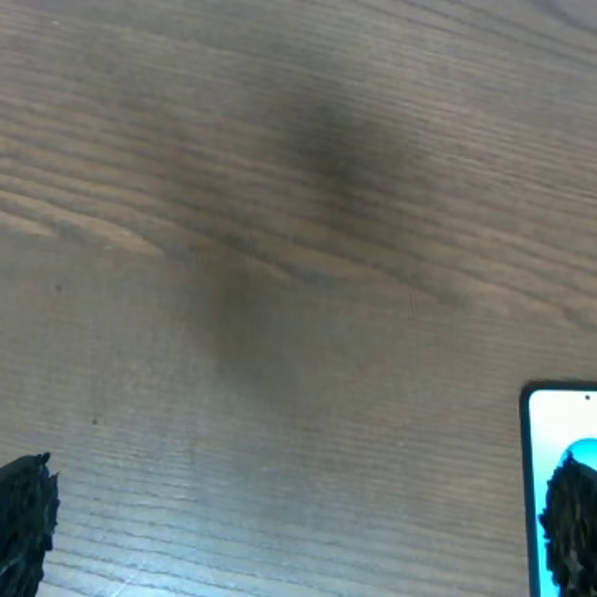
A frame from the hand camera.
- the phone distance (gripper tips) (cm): 26
